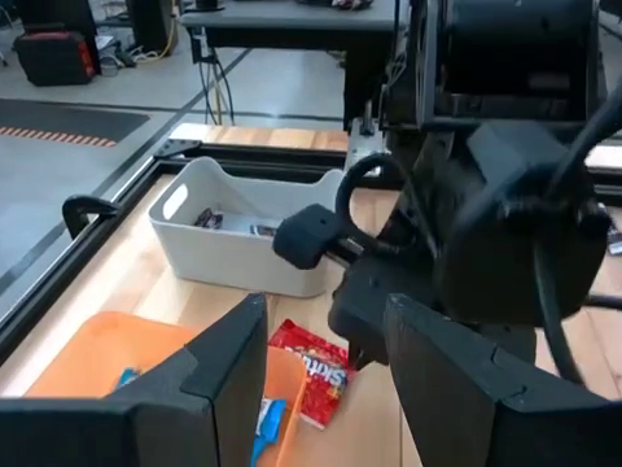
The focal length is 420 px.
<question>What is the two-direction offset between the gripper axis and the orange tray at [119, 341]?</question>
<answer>Shift 150 mm left and 143 mm down.</answer>
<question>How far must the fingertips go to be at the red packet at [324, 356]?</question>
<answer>About 284 mm from the red packet at [324, 356].</answer>
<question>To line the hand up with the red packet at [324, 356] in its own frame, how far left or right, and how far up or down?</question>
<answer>It's 21 mm right and 174 mm down in the gripper's frame.</answer>
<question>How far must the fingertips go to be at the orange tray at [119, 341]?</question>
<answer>About 286 mm from the orange tray at [119, 341].</answer>
